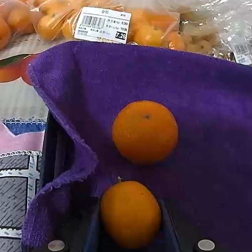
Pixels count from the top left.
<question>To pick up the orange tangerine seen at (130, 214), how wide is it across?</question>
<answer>0.029 m</answer>
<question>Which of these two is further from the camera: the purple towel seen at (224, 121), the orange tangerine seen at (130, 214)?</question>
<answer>The purple towel</answer>
